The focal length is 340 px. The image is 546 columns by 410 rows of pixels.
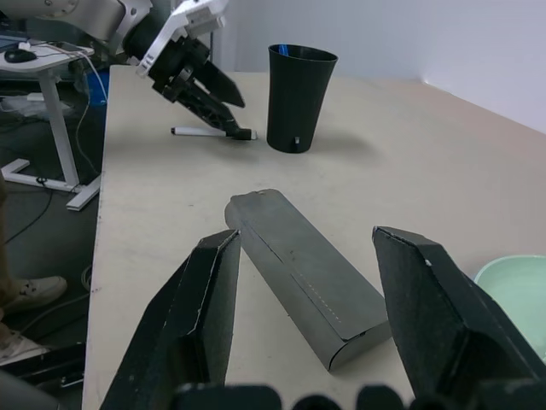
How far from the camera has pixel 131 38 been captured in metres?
0.342

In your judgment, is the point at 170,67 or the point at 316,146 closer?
the point at 170,67

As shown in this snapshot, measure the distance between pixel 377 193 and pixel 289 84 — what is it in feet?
0.514

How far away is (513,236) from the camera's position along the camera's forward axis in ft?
1.075

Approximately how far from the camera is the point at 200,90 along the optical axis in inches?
14.66

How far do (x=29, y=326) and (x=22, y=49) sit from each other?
92.8cm

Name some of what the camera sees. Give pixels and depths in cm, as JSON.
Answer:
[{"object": "black cap", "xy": [243, 134], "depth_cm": 43.0}]

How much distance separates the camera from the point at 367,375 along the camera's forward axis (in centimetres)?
19.1

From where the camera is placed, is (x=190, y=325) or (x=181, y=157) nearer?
(x=190, y=325)

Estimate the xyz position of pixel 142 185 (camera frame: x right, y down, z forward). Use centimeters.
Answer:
(-12.3, -2.0, 32.6)

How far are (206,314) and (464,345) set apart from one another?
0.158 feet

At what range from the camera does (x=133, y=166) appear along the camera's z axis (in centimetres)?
35.2

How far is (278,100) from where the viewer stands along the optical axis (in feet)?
1.304

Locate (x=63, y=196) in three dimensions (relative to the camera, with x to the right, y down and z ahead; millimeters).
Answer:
(-926, -47, 1499)

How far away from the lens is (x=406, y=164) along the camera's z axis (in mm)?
438

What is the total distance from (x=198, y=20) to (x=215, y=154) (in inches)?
5.50

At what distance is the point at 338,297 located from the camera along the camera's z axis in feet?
0.659

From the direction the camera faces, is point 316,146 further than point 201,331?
Yes
